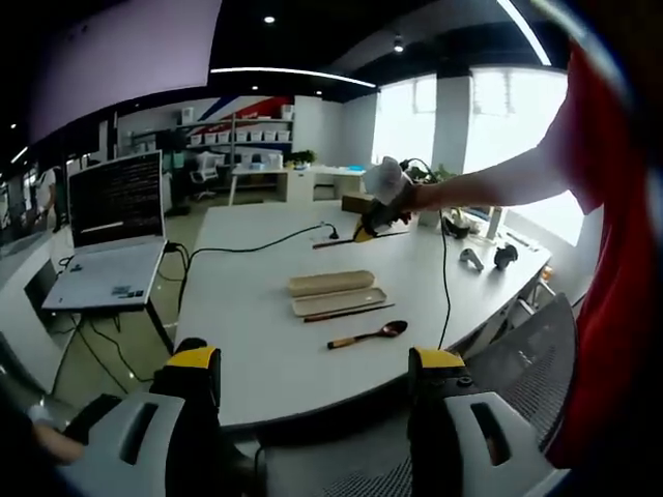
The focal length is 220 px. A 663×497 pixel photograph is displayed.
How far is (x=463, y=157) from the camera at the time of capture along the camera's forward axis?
260.6cm

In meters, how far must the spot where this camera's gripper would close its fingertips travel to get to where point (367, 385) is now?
0.282

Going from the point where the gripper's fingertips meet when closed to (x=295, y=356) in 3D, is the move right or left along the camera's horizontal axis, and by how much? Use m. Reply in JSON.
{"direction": "left", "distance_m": 0.050}

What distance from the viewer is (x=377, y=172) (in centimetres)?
36.0

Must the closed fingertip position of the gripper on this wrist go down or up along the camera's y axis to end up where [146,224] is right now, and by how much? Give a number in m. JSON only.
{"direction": "up", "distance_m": 0.122}

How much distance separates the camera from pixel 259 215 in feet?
3.557

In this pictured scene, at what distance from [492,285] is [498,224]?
715 millimetres

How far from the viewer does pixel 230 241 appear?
31.04 inches

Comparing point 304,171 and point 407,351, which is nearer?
point 407,351

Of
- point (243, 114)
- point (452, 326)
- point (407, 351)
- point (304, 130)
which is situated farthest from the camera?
point (304, 130)

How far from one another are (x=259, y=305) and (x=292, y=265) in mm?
209

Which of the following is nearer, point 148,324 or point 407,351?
point 407,351

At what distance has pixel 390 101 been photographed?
4157 mm

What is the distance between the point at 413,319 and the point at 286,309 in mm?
310

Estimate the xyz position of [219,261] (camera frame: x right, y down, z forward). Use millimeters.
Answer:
(-338, 37, 648)

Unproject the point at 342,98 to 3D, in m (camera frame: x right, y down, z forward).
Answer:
(0.580, -4.799, 5.747)

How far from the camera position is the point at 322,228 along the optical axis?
0.996 m

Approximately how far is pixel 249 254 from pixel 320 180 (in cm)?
474.2

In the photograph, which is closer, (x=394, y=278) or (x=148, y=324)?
(x=394, y=278)

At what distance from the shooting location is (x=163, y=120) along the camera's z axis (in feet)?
12.991

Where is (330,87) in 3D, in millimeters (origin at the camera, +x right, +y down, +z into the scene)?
(206, -4888, 5268)

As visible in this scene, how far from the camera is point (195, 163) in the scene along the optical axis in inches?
183.10

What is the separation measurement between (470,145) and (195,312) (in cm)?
364.4

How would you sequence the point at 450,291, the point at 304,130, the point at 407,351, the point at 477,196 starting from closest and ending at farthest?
the point at 477,196
the point at 407,351
the point at 450,291
the point at 304,130

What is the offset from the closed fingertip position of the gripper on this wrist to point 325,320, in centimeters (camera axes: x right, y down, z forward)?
(0.6, 10.6, 34.6)

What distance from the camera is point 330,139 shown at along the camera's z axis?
6252mm

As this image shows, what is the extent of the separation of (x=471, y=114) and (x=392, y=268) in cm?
329.6
